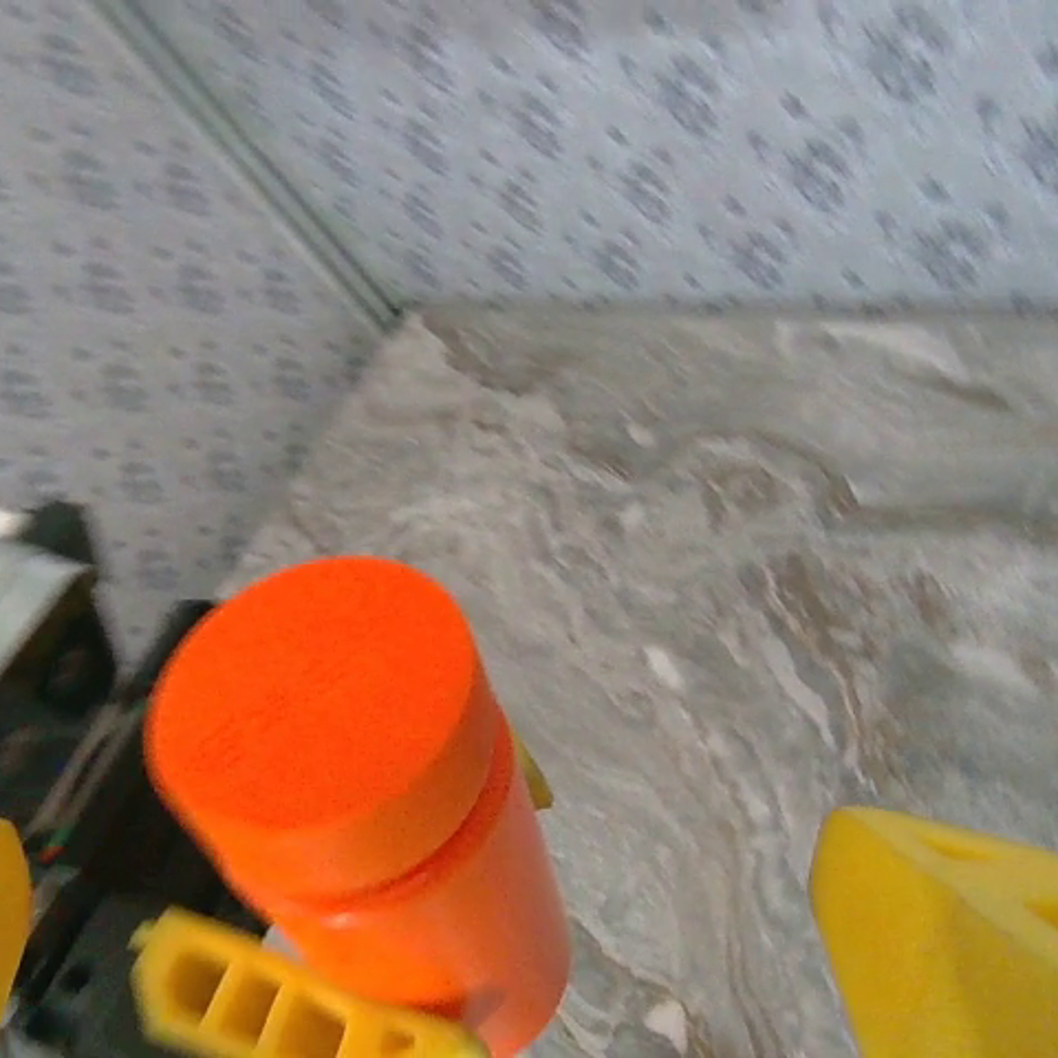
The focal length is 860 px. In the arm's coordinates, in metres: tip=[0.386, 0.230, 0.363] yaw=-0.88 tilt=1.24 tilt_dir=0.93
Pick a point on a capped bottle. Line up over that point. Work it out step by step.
Capped bottle: pixel (362, 770)
Spot straight below the gripper: below the image
Gap right in the image ≈ -0.013 m
Gap up in the image ≈ 0.016 m
Image right, in the arm's axes = (cos(yaw), sin(yaw)) = (cos(-0.88), sin(-0.88)) = (0.637, -0.771)
Image up, in the arm's axes = (-sin(yaw), cos(yaw)) = (0.771, 0.637)
Move = gap right · image right + gap up · image up = -0.013 · (0.637, -0.771) + 0.016 · (0.771, 0.637) = (0.004, 0.020) m
Goal = tip + move = (0.386, 0.230) + (0.004, 0.020) = (0.390, 0.250) m
Distance to move = √(0.004² + 0.020²) = 0.02040 m
Already lined up (within 0.02 m)? 0.02040 ≥ 0.02, so no
